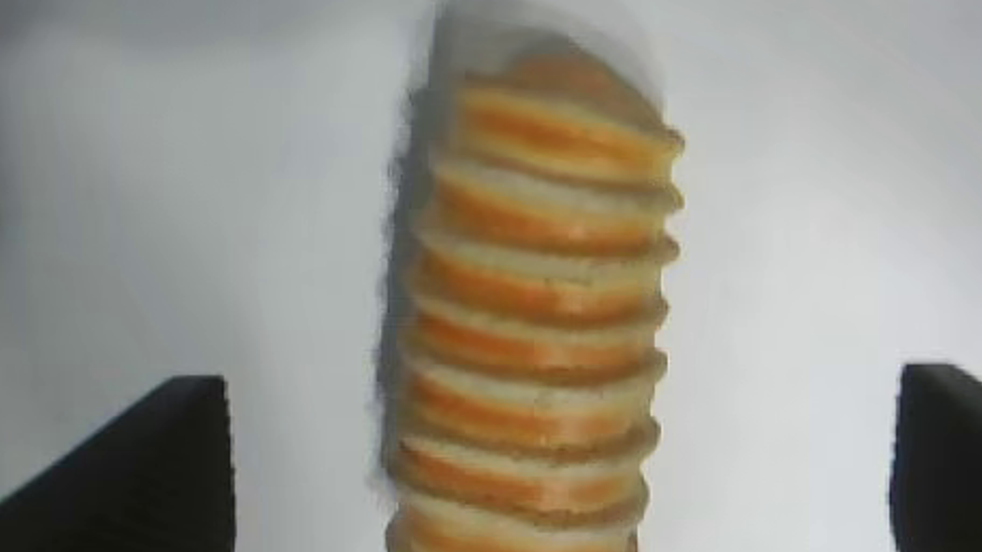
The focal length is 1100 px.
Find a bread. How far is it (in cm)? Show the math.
Position in the image: (532, 402)
Opposite edges: (404, 333), (663, 361)
Apparent size = √((663 − 404)² + (361 − 333)²) = 261 px
Actual size ≈ 5.0 cm
Depth = focal length × actual size ÷ apparent size = 1100 × 5.0 ÷ 261 = 21.1 cm
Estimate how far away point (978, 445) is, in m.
0.101
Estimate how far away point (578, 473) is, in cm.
20.0
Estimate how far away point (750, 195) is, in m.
0.231
